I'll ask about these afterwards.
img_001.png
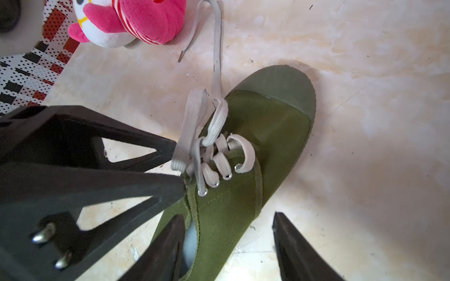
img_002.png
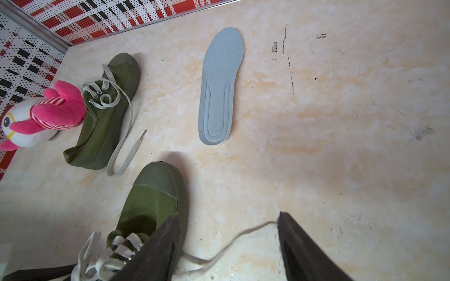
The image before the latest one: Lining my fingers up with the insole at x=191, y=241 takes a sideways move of 3 centimeters left.
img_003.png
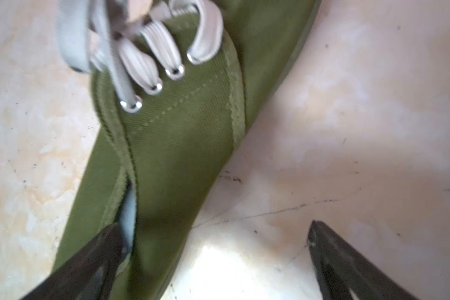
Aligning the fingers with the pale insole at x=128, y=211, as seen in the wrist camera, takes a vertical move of 1 centimeter up.
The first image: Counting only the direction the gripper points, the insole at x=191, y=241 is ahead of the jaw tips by 2 centimeters.
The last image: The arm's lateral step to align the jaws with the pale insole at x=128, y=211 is 4 centimeters left.
